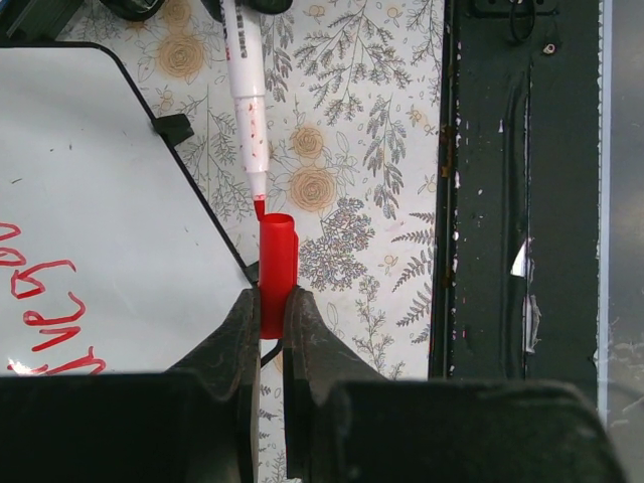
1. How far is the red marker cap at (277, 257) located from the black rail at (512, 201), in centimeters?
Around 31.1 centimeters
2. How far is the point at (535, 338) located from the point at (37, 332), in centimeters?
Around 37.4 centimeters
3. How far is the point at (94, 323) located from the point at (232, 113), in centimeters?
Around 22.0 centimeters
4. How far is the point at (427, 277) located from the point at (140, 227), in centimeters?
Around 24.0 centimeters
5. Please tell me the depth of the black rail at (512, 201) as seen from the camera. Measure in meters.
Around 0.388 meters
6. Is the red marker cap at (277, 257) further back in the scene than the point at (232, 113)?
No
